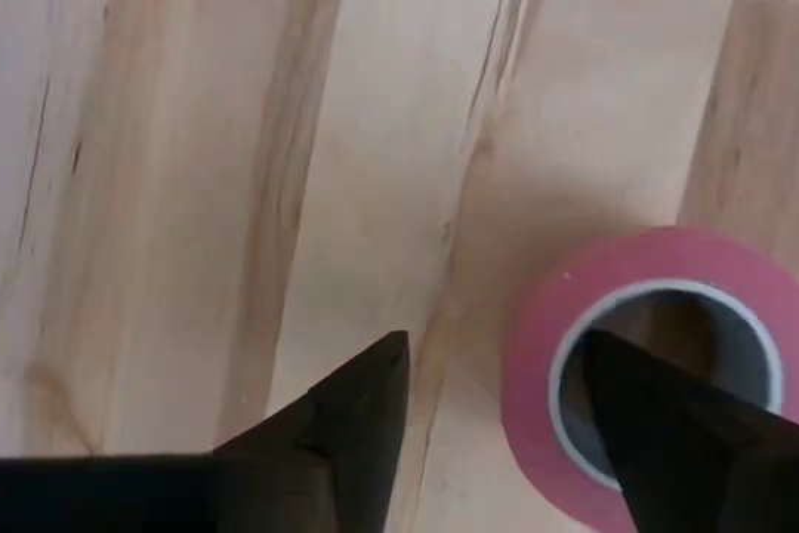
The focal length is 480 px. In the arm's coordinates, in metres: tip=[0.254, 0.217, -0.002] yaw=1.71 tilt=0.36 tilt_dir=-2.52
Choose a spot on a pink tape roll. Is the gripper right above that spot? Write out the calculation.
Pink tape roll: pixel (787, 314)
Spot straight below the gripper: (505, 347)
Error right in the image ≈ 0.053 m
Error up in the image ≈ 0.011 m
Image right, in the arm's axes = (cos(yaw), sin(yaw)) = (cos(1.71), sin(1.71)) = (-0.139, 0.990)
Image up, in the arm's axes = (-sin(yaw), cos(yaw)) = (-0.990, -0.139)
Move = error right · image right + error up · image up = 0.053 · (-0.139, 0.990) + 0.011 · (-0.990, -0.139) = (-0.018, 0.051) m
Goal = tip + move = (0.254, 0.217) + (-0.018, 0.051) = (0.236, 0.268) m
Distance to move = √((-0.018)² + 0.051²) = 0.054 m
Lined up (within 0.02 m)? 0.054 ≥ 0.02, so no
